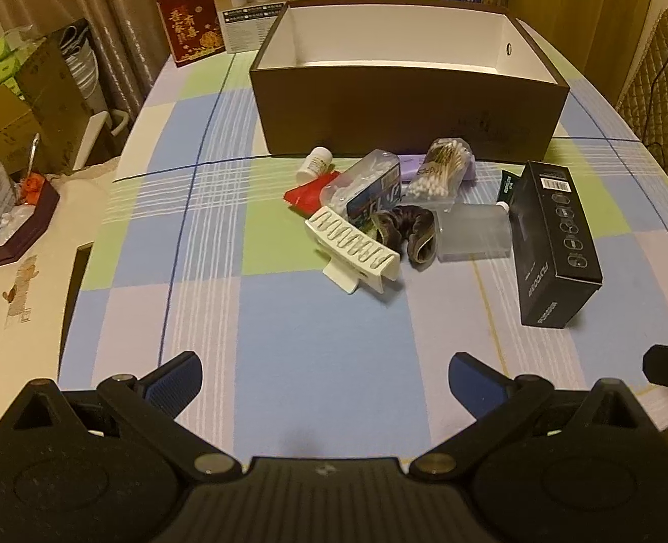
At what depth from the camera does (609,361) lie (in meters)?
0.269

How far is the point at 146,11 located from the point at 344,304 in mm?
1643

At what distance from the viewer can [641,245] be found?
0.333 m

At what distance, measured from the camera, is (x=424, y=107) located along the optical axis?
361mm

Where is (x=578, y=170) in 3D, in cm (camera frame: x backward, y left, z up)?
(-40.2, -31.7, 12.9)

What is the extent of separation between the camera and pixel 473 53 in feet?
1.673

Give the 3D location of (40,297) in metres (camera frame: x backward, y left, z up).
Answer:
(-0.673, 0.671, -0.063)

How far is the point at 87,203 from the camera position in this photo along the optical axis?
819 mm

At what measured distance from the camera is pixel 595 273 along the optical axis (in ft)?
0.763

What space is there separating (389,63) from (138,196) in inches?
17.02

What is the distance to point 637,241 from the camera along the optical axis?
33.6cm

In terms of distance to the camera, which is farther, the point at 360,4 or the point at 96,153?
the point at 96,153

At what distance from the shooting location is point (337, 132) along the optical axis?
401 mm

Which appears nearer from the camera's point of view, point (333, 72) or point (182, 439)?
point (182, 439)

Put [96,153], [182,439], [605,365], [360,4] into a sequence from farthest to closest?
[96,153] > [360,4] > [605,365] > [182,439]

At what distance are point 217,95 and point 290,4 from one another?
184mm

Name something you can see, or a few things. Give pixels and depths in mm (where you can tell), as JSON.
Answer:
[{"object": "black carton", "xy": [553, 241], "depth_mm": 251}, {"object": "red card", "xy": [188, 25], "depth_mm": 532}, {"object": "white comb-like clip", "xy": [356, 248], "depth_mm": 304}, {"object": "dark scrunchie", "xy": [409, 227], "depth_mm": 332}, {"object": "clear flat container", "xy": [475, 232]}, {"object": "big brown box", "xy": [409, 109], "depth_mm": 365}]

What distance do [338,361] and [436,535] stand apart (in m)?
0.255
